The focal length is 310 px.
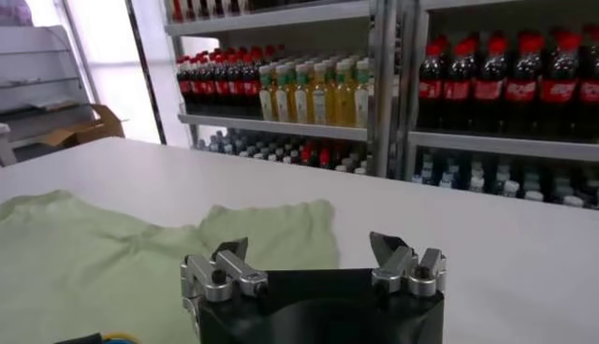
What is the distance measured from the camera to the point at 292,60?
119.7 cm

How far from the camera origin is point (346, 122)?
1007 mm

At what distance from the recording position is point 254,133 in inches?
56.67

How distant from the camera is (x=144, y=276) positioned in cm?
33.9

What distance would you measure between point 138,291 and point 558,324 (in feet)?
1.26

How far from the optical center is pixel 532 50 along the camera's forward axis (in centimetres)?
73.0

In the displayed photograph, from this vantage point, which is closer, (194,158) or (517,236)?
(517,236)

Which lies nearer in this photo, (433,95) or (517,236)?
(517,236)

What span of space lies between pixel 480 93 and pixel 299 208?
63.8 centimetres

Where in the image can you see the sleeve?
[271,234]

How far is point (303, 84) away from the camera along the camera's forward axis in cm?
104.0

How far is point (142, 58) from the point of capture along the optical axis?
1217 millimetres

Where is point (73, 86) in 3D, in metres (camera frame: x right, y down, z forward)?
(-2.123, -0.825, 2.848)

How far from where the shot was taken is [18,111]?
256.8cm

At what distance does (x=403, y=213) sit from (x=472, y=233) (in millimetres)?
82

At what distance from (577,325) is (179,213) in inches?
17.92

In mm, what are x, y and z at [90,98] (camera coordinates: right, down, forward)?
(-1975, -715, 2862)

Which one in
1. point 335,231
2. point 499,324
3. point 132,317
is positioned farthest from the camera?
point 335,231
